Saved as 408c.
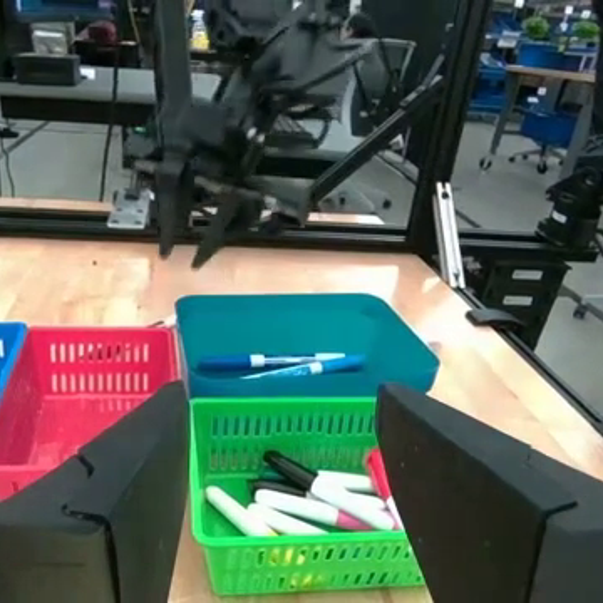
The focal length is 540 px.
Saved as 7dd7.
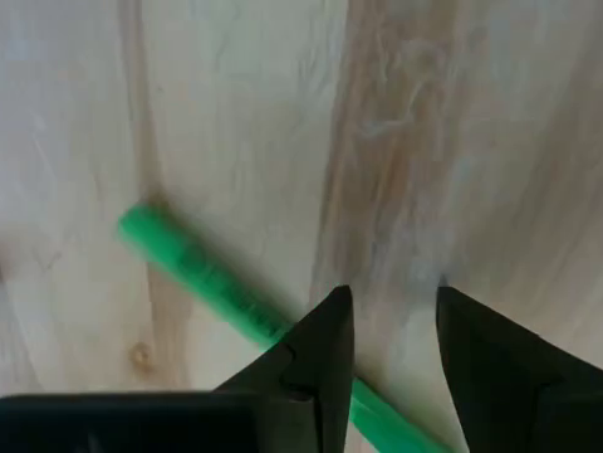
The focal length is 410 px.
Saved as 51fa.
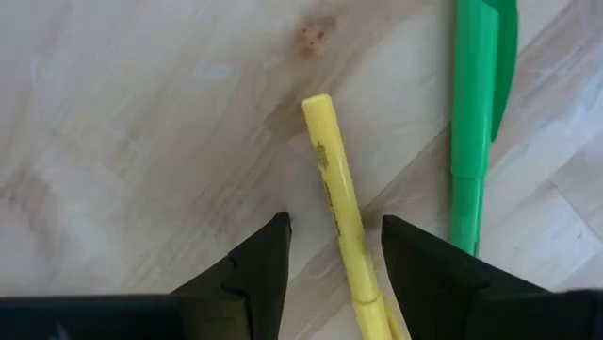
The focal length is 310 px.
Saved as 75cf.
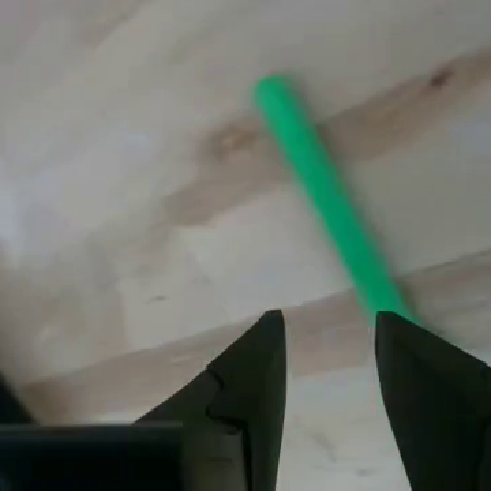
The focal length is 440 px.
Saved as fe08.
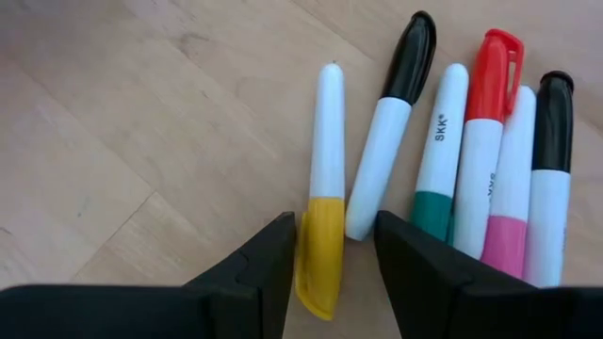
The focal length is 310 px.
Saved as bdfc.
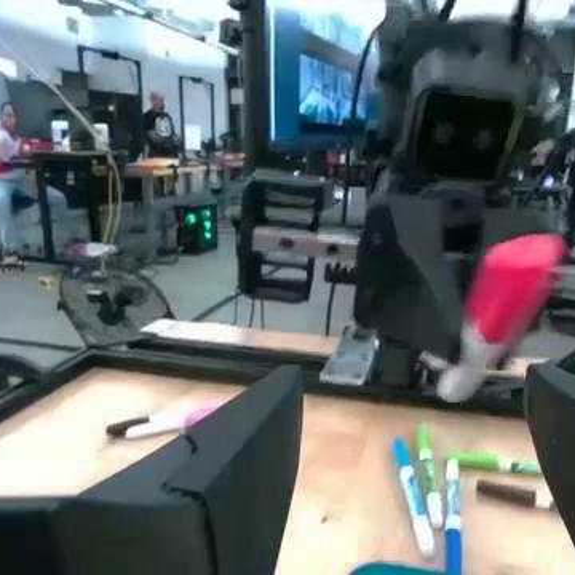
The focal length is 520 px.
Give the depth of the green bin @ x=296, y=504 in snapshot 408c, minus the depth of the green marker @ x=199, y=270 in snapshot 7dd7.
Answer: 21.1 centimeters.
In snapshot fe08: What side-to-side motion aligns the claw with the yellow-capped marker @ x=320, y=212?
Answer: 0.5 centimeters left.
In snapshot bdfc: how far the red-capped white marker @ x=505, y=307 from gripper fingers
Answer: ~4.0 centimeters.
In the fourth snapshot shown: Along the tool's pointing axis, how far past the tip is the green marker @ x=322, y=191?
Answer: ~2.4 centimeters.
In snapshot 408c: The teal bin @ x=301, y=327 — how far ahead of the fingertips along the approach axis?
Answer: ~34.1 centimeters.
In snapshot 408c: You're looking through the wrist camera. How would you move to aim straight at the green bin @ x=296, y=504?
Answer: 2.9 centimeters right, then 16.3 centimeters down.
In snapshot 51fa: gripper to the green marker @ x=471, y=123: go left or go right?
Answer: Right.
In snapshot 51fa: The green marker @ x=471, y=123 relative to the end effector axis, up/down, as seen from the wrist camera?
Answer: 3.8 centimeters up.
